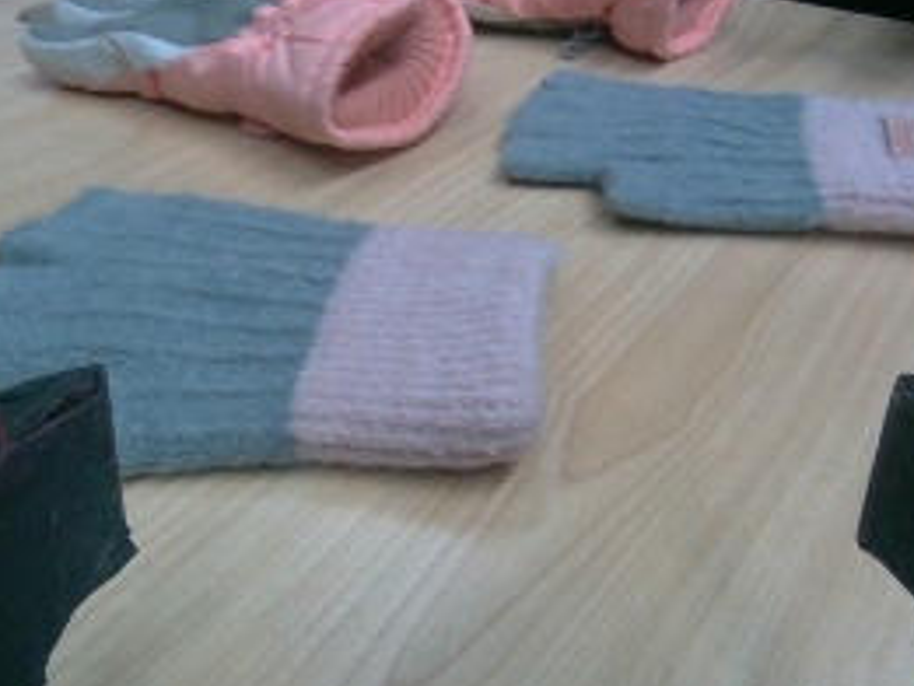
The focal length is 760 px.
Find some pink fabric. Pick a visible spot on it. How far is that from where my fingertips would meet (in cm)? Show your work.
Where the fingertips would meet: pixel (485, 422), depth ≈ 11.4 cm
Pink fabric: pixel (418, 383), depth ≈ 16.5 cm
Ahead = object depth - fingertip depth = 16.5 - 11.4 = 5.1 cm
Right of the fingertips ≈ -1.0 cm
Down from the fingertips ≈ -0.5 cm
Total distance = √(ahead² + right² + down²) = √(5.1² + (-1.0)² + (-0.5)²) = 5.2 cm
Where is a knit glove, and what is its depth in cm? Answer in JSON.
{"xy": [302, 337], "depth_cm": 18.3}
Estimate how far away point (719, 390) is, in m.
0.183
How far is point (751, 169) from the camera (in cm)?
24.4
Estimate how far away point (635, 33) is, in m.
0.337
